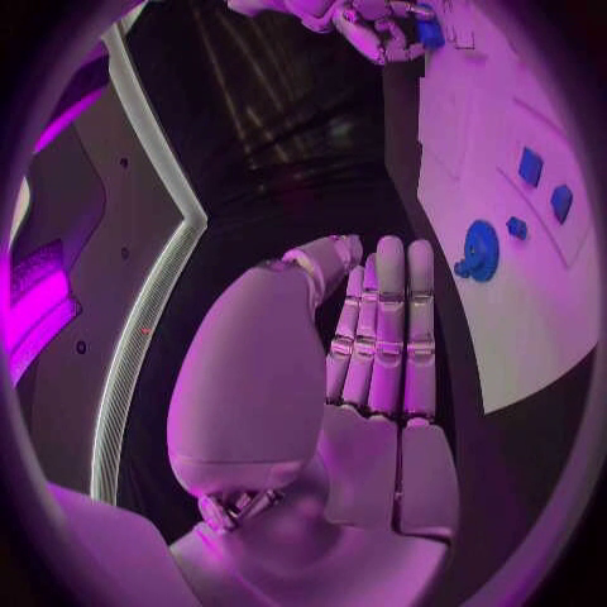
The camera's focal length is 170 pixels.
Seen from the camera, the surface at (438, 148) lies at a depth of 18.6 cm.
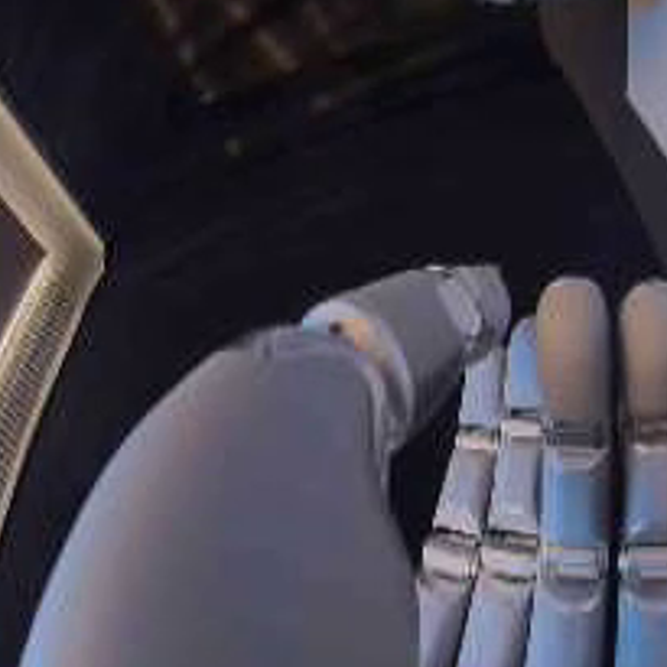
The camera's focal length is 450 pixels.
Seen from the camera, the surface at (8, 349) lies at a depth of 156.1 cm.
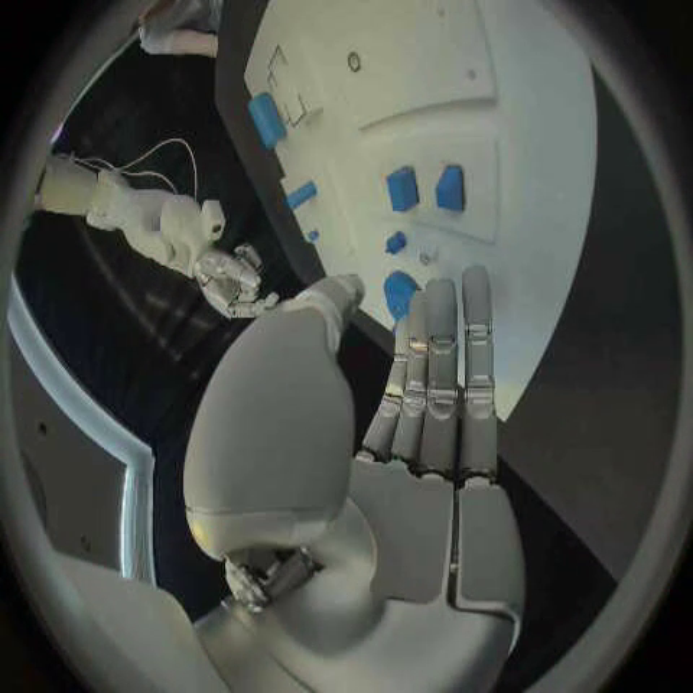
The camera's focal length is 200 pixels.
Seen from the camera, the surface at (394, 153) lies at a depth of 11.3 cm.
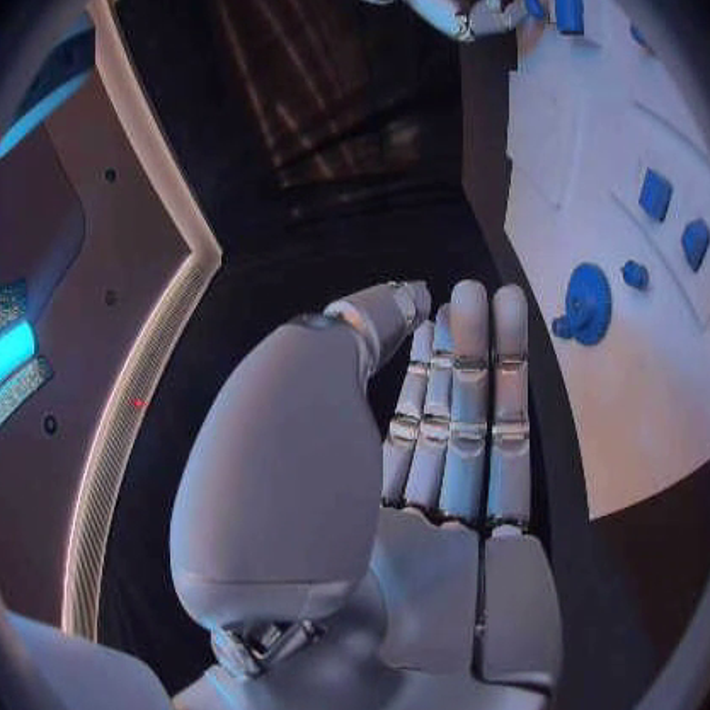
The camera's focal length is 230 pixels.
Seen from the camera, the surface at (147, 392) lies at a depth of 117.7 cm.
